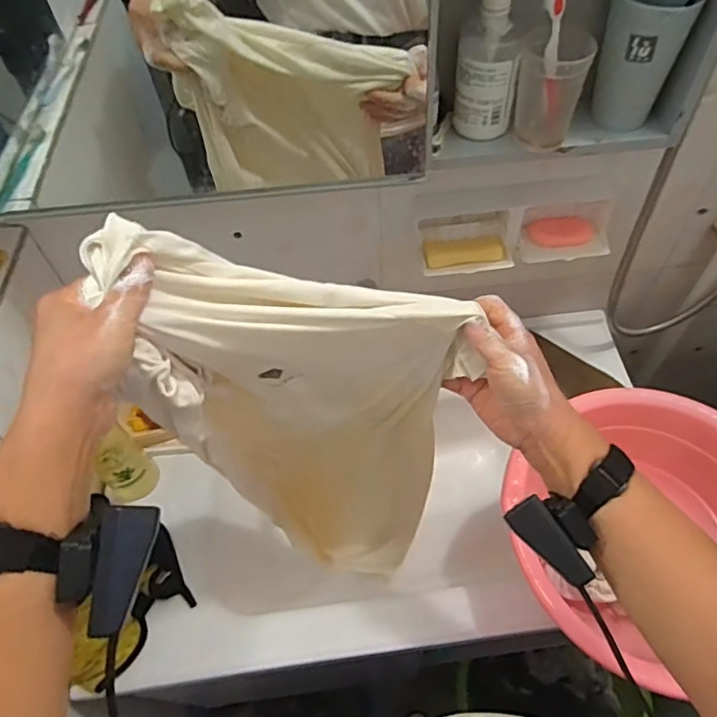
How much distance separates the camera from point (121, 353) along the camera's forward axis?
35.9 cm

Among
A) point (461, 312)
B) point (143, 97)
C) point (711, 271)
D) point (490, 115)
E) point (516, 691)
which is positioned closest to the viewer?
point (461, 312)

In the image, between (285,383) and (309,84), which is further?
(309,84)

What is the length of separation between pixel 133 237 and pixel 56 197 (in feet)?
1.57

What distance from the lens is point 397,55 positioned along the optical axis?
2.102ft

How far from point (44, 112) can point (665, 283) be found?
933 millimetres

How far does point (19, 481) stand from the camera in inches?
12.79

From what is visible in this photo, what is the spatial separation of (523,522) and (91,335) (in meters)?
0.32

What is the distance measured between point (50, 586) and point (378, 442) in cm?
32.7

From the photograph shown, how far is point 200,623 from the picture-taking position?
73.0cm

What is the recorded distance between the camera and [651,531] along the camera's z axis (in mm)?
387

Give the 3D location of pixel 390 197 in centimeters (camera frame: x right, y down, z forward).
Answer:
(4.3, -20.3, 69.7)

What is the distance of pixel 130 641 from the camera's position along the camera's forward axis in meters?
0.70

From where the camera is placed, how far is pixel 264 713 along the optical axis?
1112mm

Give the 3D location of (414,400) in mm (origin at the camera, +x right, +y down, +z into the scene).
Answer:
(55, 39, 523)

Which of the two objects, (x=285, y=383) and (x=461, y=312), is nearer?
(x=461, y=312)

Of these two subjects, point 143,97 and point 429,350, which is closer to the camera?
point 429,350

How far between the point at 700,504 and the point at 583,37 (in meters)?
0.57

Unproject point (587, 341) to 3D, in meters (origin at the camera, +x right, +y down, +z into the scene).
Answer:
(0.388, -0.029, 0.914)

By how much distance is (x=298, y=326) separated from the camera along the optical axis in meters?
0.42

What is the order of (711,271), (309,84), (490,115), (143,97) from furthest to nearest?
(143,97), (711,271), (309,84), (490,115)

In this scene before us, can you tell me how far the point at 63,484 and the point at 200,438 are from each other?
0.484 feet

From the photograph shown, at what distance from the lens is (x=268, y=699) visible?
1117 mm
